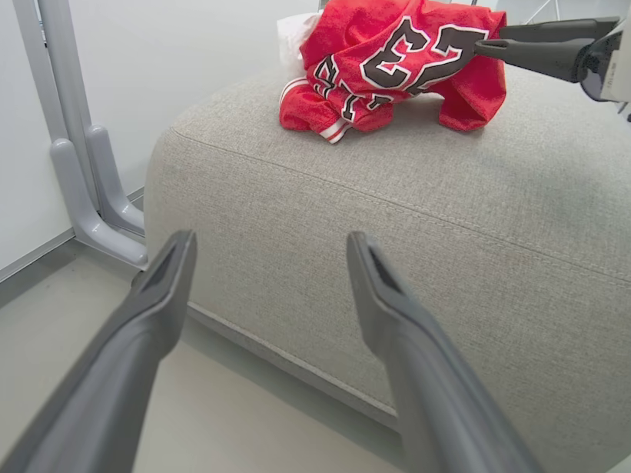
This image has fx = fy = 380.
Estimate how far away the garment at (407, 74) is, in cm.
33.8
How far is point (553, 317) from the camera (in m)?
0.260
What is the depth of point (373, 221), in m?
0.307
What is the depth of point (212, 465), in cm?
42.0
